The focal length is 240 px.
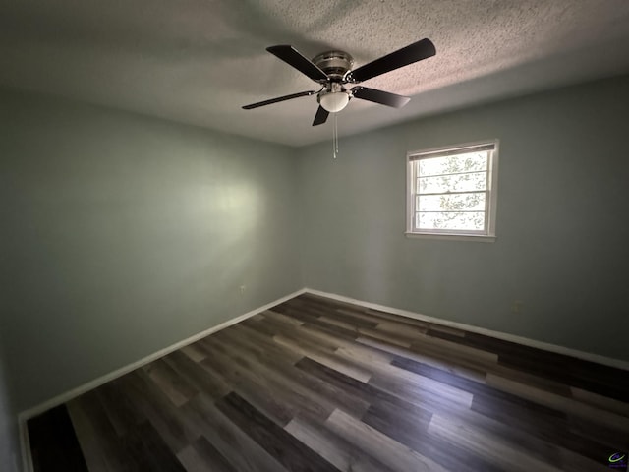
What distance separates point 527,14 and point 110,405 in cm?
365

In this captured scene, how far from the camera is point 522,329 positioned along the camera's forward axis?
7.97 ft

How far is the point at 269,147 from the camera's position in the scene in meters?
3.54

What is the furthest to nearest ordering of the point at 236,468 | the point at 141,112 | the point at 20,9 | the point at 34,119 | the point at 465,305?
the point at 465,305
the point at 141,112
the point at 34,119
the point at 236,468
the point at 20,9

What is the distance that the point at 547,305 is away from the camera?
2295 mm

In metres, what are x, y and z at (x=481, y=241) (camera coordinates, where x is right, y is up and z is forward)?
(1.77, -0.06, 2.56)

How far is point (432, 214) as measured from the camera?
2.87m

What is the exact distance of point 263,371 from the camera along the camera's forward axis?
7.20ft

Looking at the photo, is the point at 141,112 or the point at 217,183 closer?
the point at 141,112

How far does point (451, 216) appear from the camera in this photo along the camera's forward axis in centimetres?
276

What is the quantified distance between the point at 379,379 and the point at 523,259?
1.82 metres

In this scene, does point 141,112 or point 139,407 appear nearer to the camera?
point 139,407

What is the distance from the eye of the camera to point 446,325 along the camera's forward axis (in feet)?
9.25

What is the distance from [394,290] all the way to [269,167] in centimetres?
246

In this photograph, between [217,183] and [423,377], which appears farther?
[217,183]

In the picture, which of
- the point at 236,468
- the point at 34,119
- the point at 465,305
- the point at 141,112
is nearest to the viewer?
the point at 236,468

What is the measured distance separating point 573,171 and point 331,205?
2529 millimetres

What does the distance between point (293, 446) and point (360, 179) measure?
2.86 meters

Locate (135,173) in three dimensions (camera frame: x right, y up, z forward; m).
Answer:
(-1.69, 0.59, 2.27)

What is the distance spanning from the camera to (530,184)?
2.27 metres

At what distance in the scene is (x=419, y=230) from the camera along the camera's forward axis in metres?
2.96

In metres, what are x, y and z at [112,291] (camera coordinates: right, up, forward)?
(-1.82, -0.50, 2.17)

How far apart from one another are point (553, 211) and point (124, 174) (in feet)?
12.9
